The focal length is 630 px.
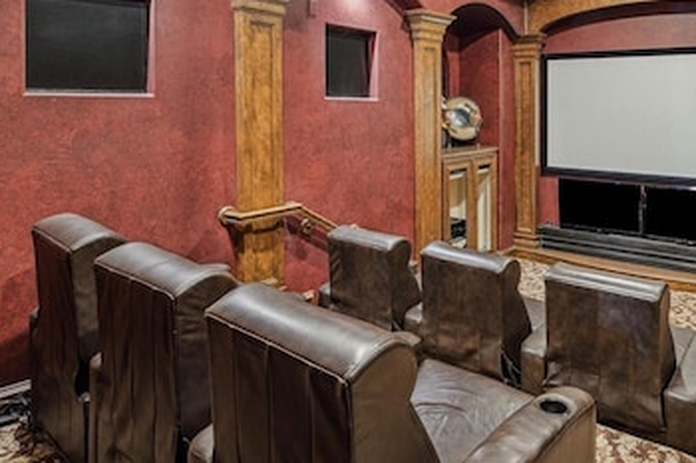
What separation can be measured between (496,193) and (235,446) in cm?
562

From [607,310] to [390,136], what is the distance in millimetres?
3053

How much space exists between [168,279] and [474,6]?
516 centimetres

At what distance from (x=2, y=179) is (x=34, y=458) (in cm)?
131

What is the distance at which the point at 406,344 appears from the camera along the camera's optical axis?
4.01 feet

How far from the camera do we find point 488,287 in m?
2.78

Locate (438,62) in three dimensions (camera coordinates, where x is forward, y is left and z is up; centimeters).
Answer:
(546, -82, 151)

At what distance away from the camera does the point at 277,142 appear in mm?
4214

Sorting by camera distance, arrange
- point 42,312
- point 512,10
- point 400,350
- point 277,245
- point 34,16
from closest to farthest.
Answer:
point 400,350 → point 42,312 → point 34,16 → point 277,245 → point 512,10

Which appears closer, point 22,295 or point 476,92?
point 22,295

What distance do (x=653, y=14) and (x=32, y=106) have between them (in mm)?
5345

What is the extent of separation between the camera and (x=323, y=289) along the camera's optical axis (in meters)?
3.74

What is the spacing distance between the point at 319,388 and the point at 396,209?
13.8 ft

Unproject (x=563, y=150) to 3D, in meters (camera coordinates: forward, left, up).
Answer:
(6.60, -2.39, 0.90)

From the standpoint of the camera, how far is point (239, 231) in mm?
4160

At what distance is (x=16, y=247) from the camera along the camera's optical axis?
337cm

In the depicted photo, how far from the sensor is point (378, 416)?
119cm

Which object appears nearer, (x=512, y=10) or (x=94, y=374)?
(x=94, y=374)

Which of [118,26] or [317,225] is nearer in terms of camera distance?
[118,26]

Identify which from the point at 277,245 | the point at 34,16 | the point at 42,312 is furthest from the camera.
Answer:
the point at 277,245

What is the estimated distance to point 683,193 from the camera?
5680 mm

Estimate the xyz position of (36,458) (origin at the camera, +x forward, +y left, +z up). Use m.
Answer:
(2.86, 1.25, -0.93)

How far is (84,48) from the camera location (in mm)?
3550
